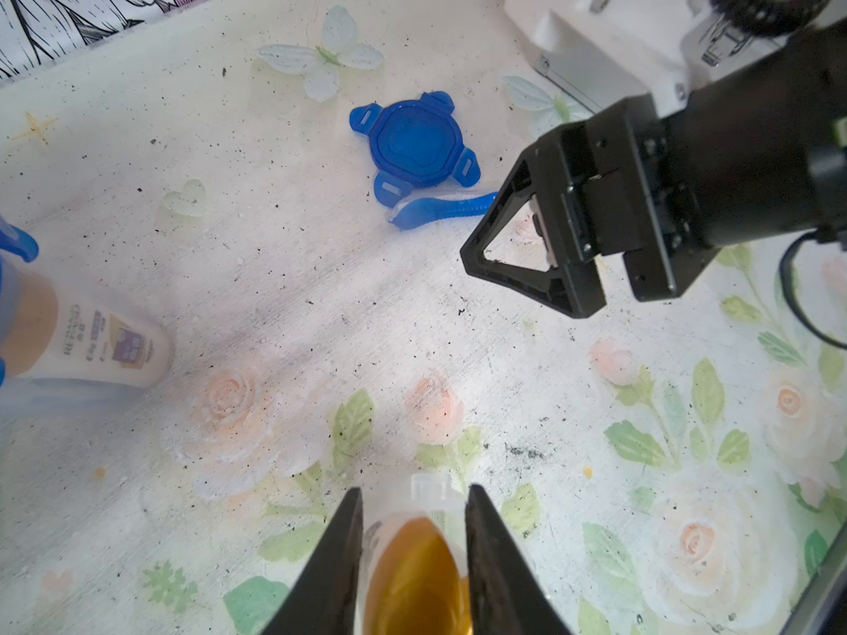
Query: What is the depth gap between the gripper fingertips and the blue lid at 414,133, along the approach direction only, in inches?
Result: 12.0 inches.
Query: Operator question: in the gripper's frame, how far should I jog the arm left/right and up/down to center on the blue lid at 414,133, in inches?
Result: Left by 0.2 inches, up by 2.9 inches.
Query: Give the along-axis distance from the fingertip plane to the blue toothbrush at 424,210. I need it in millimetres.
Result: 245 millimetres.
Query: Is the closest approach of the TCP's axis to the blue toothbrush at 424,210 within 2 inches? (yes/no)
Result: Yes.
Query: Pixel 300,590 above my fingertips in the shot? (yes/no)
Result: No.
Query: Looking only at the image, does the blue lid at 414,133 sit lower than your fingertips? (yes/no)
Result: No.
